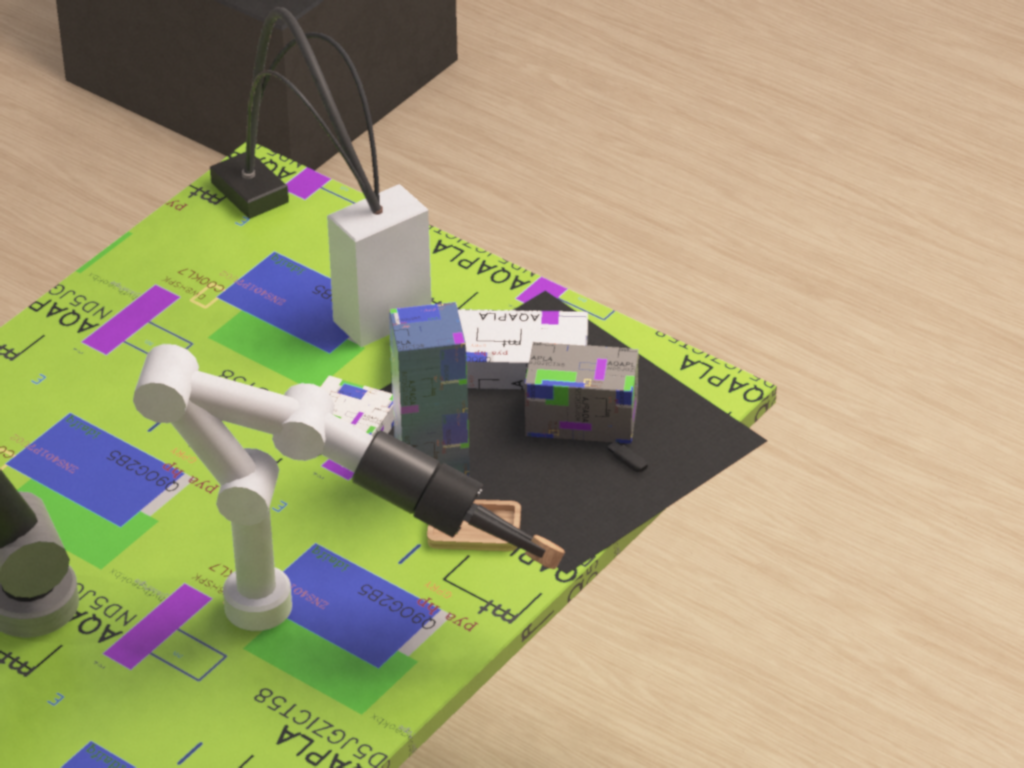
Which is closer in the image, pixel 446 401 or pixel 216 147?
pixel 446 401

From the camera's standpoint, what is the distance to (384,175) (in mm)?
5099

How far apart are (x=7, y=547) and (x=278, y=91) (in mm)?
1698

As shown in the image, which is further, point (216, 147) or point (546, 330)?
point (216, 147)

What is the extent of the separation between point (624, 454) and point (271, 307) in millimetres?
483

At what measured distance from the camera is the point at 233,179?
399.2cm

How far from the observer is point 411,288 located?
12.446ft

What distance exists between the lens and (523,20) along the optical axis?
5404 mm

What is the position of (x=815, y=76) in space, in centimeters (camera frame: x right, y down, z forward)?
(48.0, -48.6, 527.9)

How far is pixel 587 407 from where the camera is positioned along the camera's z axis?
364.3 centimetres

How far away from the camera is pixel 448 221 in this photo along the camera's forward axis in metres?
5.012

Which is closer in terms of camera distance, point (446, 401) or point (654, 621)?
point (446, 401)

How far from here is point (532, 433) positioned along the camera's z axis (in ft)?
12.066

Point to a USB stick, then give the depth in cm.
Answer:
[628,457], 363.9 cm

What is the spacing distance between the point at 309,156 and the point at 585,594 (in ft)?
3.270

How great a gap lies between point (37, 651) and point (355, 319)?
57.7 centimetres

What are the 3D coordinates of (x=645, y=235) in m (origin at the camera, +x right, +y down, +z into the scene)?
(0.199, -0.222, 4.982)

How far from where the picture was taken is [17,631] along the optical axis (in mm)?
3448

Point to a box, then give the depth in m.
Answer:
(431,382), 3.516 m
